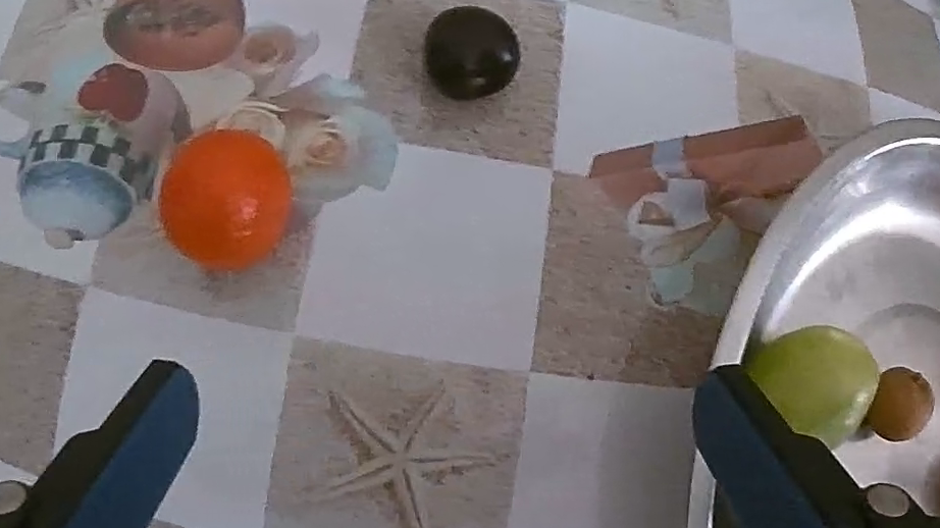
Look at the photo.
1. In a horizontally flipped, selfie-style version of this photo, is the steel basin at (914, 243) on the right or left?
left
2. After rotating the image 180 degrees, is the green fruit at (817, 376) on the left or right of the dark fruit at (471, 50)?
left
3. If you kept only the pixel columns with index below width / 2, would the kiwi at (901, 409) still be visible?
no
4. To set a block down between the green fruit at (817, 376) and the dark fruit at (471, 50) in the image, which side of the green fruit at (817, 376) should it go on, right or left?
left
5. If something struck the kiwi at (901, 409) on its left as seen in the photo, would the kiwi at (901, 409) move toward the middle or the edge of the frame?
the edge
